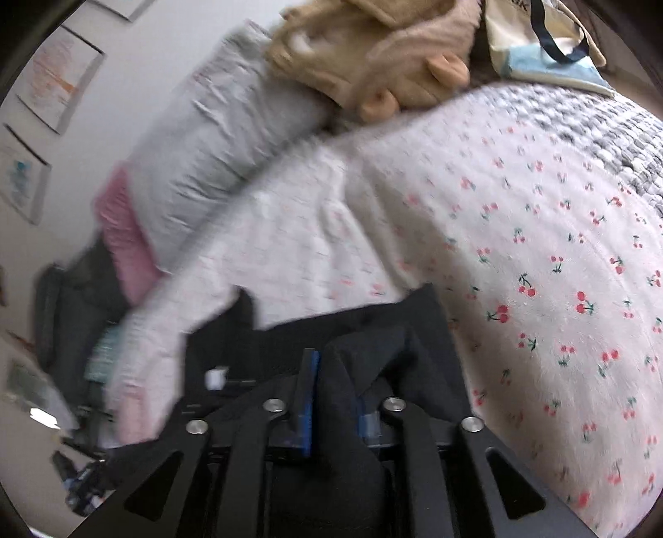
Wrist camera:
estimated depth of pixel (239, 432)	64 mm
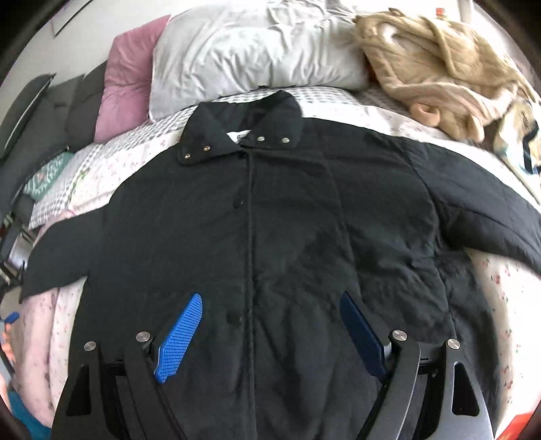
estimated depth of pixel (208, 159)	351 mm
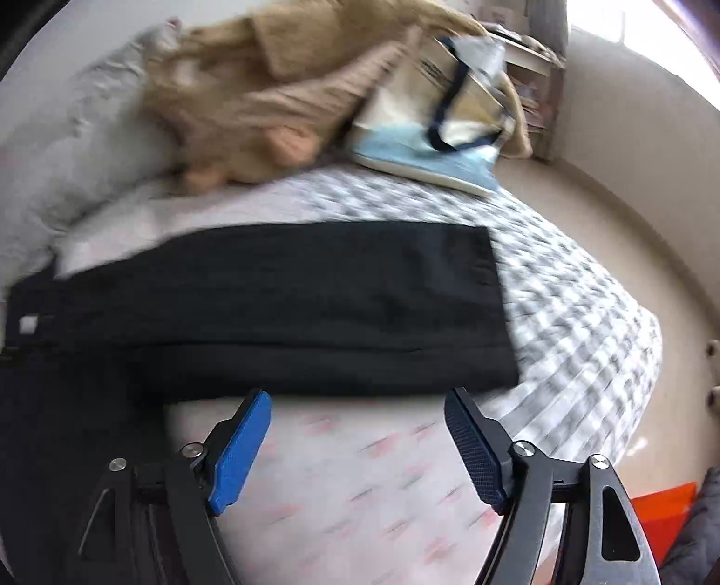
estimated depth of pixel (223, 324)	212 mm
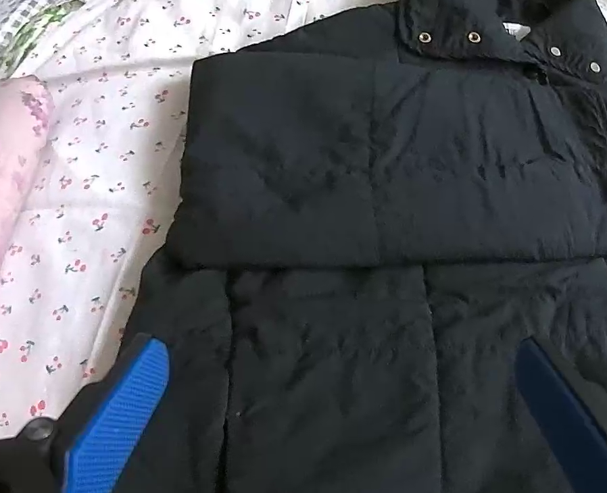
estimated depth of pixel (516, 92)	292 mm
